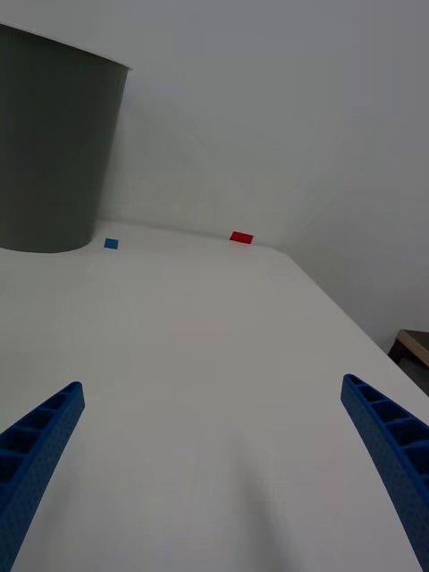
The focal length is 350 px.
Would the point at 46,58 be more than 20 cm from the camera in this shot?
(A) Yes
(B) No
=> A
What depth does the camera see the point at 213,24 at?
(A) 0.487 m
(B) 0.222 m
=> A
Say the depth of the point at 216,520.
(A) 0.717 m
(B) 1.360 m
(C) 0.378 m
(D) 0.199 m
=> D
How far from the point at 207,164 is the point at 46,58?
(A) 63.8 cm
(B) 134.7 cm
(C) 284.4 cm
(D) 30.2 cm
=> D
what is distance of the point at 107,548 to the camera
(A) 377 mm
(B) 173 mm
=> B
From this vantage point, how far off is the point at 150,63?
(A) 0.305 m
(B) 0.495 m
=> B
